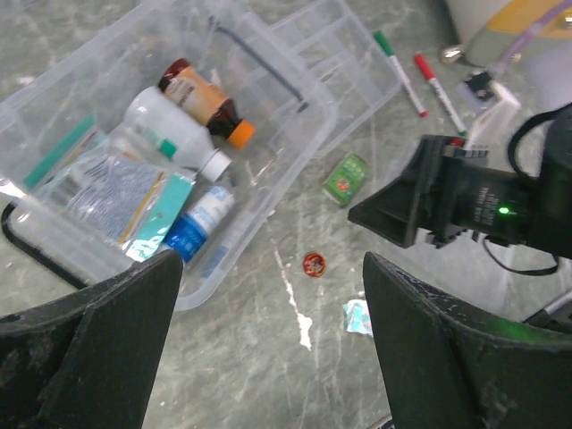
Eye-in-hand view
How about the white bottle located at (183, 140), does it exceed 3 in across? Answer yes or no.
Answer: No
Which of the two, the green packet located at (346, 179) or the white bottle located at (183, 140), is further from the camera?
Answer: The more distant is the green packet.
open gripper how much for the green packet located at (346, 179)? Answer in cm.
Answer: Approximately 3.6 cm.
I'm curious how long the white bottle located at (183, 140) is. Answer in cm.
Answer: Roughly 10.0 cm at its longest.
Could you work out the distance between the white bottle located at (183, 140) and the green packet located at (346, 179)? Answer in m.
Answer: About 0.187 m apart.
